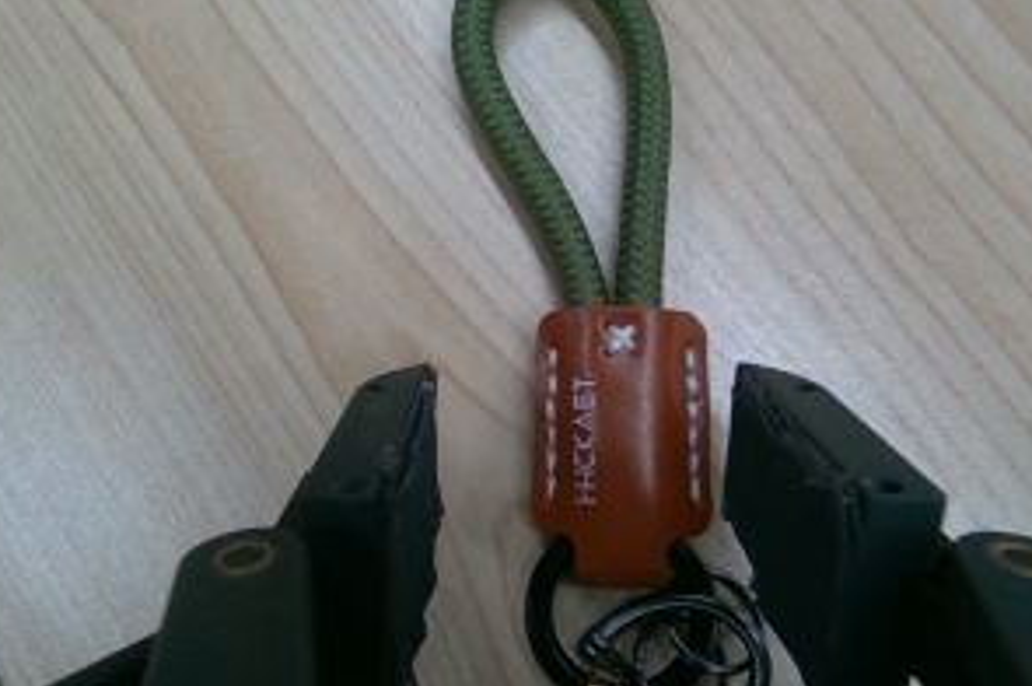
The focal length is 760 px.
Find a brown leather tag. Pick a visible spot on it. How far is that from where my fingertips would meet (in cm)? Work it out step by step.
Where the fingertips would meet: at (580, 425), depth: about 11.2 cm
Brown leather tag: at (620, 460), depth: about 10.7 cm
Ahead = object depth - fingertip depth = 10.7 - 11.2 = -0.5 cm
Right of the fingertips: about 0.5 cm
Down from the fingertips: about 0.5 cm
Distance = sqrt(ahead^2 + right^2 + down^2) = sqrt((-0.5)^2 + 0.5^2 + 0.5^2) = 0.9 cm
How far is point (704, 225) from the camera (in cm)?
12.3
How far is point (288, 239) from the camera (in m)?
0.125
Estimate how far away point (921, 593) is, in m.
0.069
